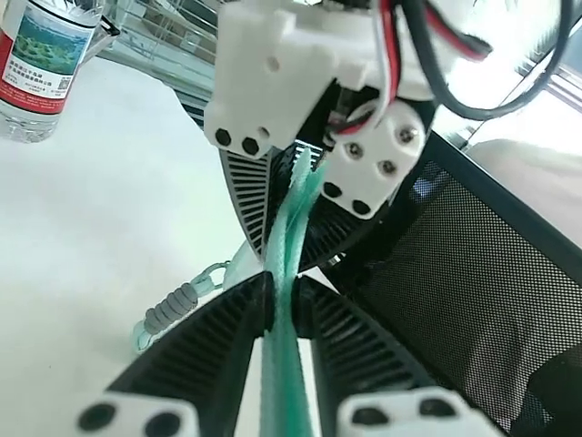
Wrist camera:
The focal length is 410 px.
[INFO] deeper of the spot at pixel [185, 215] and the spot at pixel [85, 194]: the spot at pixel [185, 215]
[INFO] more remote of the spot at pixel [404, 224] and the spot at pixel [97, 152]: the spot at pixel [404, 224]
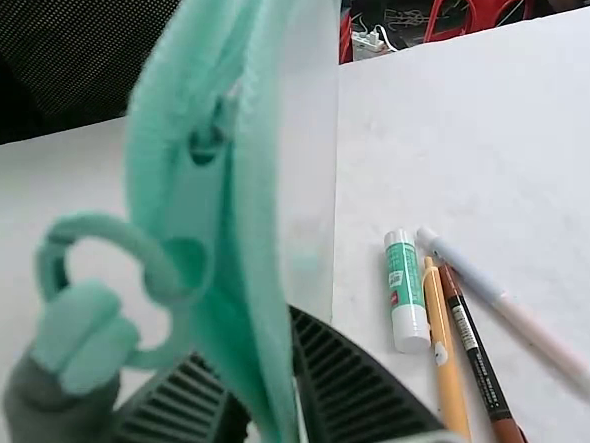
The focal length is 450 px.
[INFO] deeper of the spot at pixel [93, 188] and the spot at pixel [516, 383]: the spot at pixel [93, 188]
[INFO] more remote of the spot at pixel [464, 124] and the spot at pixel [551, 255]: the spot at pixel [464, 124]
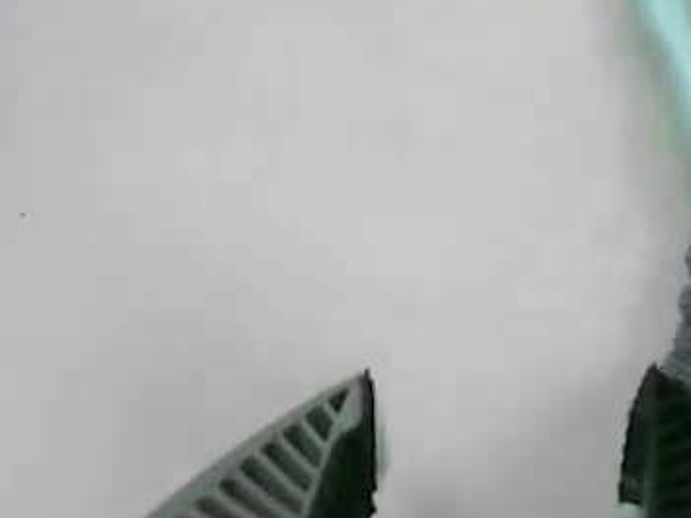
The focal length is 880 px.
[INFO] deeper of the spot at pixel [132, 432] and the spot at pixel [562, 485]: the spot at pixel [132, 432]
